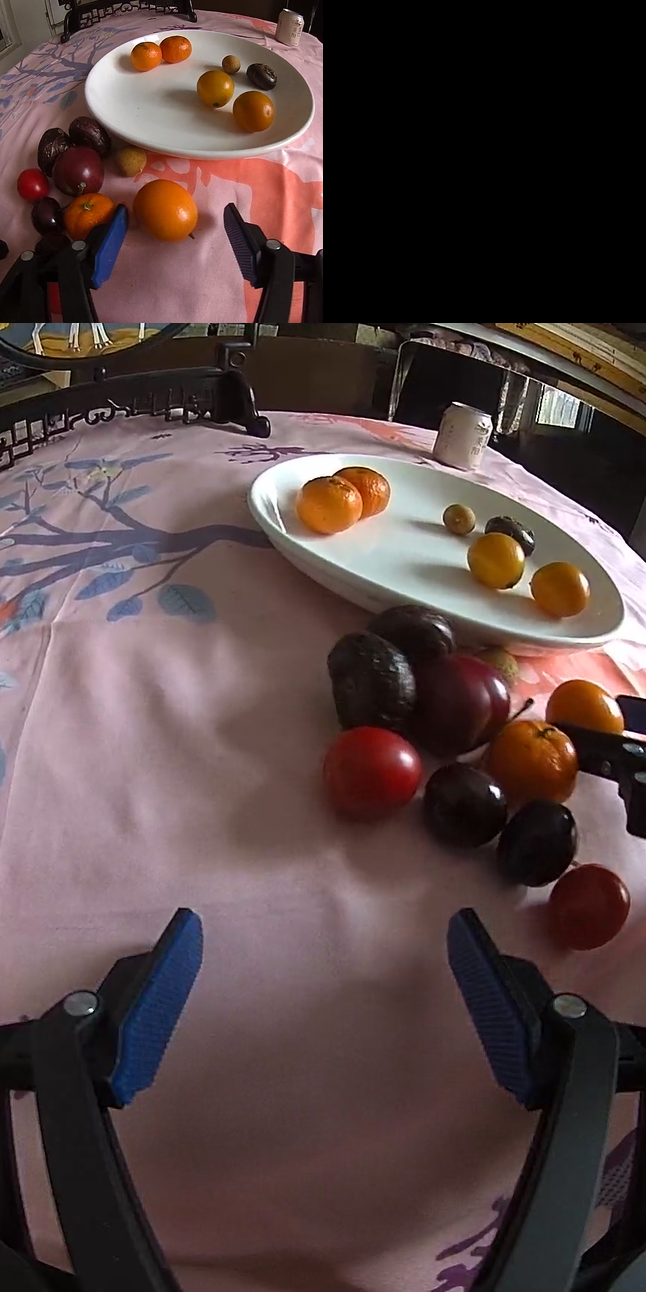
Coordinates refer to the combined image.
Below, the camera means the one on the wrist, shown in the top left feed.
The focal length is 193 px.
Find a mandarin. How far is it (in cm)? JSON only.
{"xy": [87, 215], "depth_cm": 10.1}
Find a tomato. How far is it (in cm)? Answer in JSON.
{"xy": [33, 185], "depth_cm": 11.9}
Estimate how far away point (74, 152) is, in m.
0.122
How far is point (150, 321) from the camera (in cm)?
8.5
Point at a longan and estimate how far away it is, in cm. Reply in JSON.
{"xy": [130, 161], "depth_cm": 13.3}
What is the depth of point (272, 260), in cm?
6.3
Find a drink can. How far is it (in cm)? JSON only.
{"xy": [289, 27], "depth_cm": 31.2}
